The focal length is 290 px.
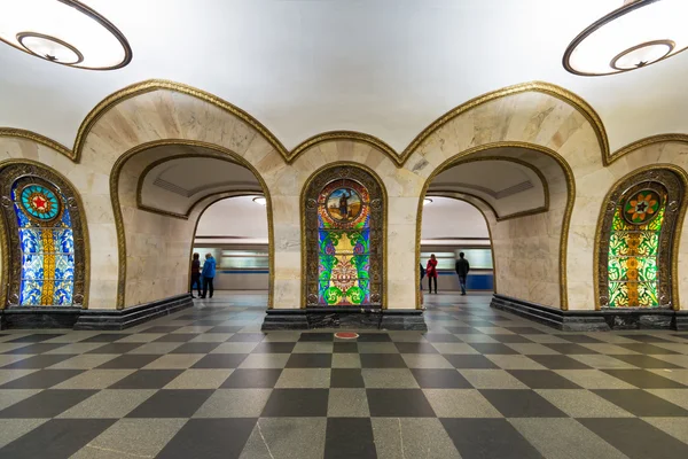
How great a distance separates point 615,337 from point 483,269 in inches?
301

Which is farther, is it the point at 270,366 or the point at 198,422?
the point at 270,366

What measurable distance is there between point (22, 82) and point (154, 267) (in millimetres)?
3402

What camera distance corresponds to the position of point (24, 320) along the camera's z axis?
193 inches

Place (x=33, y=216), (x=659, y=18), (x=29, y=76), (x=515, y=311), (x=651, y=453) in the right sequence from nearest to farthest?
(x=651, y=453), (x=659, y=18), (x=29, y=76), (x=33, y=216), (x=515, y=311)

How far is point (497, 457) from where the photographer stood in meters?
1.76

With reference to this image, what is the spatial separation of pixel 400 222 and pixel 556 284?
117 inches

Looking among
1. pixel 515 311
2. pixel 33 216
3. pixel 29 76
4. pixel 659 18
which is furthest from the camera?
pixel 515 311

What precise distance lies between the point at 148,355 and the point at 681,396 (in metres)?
5.47

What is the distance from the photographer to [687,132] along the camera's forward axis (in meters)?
4.57

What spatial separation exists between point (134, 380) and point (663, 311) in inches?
310

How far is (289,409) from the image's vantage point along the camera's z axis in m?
2.32

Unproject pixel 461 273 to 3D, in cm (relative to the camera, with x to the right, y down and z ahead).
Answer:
(419, 157, 1038)

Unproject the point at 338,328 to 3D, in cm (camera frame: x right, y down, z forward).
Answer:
(-9, 170, 498)

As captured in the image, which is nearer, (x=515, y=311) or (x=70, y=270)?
(x=70, y=270)

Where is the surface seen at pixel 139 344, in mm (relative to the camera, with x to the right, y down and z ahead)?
(-2817, 1586, 4008)

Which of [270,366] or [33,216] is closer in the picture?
[270,366]

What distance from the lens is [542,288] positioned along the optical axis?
5465 millimetres

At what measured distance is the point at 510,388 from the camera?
2699 mm

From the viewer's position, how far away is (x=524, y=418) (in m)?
2.19

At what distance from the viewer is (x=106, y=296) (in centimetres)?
488

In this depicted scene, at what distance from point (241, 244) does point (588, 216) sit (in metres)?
10.7

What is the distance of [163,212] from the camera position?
20.2 ft
